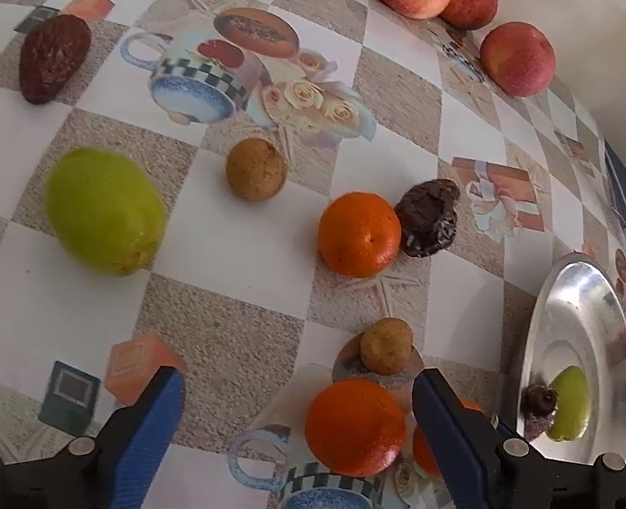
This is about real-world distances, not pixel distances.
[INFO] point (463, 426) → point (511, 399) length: 111 millimetres
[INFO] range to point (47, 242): 119 millimetres
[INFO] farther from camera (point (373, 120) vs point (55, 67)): point (373, 120)
